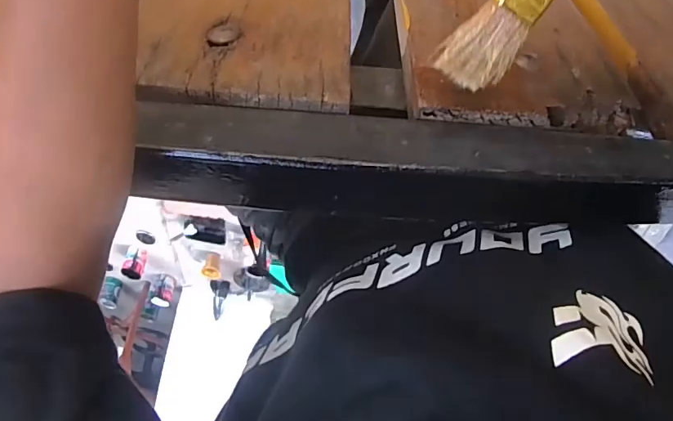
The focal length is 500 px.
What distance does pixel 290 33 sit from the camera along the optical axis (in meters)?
0.266

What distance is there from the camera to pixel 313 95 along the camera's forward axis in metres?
0.235

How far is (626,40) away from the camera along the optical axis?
0.973 ft

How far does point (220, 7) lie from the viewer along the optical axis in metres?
0.276

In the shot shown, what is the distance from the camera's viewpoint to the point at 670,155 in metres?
0.234

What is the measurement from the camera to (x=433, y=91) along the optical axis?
0.237 m

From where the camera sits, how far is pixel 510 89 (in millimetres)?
245

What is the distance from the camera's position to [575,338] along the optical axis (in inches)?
7.21

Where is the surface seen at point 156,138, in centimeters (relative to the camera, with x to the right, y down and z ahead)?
(-8.2, -3.1, 21.7)

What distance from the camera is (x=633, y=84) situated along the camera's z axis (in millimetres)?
281
